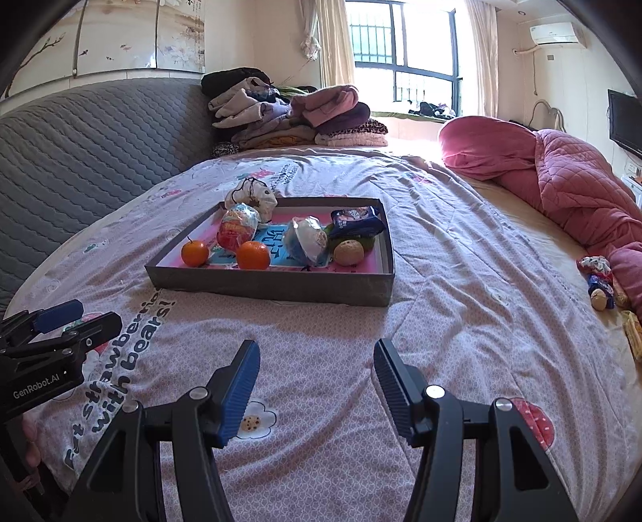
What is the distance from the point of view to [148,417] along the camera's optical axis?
61 millimetres

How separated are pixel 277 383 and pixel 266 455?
56mm

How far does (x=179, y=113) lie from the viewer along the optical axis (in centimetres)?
91.0

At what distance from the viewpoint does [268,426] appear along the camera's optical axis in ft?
0.471

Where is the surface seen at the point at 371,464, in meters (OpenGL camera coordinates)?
(0.033, -0.113, -0.119)

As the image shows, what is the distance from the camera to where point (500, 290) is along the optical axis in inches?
9.08

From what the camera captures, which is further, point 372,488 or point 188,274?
point 188,274

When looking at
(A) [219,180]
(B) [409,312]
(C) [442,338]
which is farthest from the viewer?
(A) [219,180]

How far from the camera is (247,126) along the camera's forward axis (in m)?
1.146

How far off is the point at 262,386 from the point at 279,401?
0.061 feet

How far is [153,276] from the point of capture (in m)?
0.268

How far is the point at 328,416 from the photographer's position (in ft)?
0.485

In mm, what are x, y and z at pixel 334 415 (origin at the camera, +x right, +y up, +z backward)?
(11, -89, -146)

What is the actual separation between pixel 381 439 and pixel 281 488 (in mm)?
71

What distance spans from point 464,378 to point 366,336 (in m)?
0.090

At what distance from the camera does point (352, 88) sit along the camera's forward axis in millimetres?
982

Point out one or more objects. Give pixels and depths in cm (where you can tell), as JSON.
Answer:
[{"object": "walnut", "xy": [348, 252], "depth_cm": 26.6}, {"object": "pink quilt", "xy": [562, 176]}, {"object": "grey tray", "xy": [264, 286], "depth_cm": 24.4}]

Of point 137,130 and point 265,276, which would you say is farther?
point 137,130
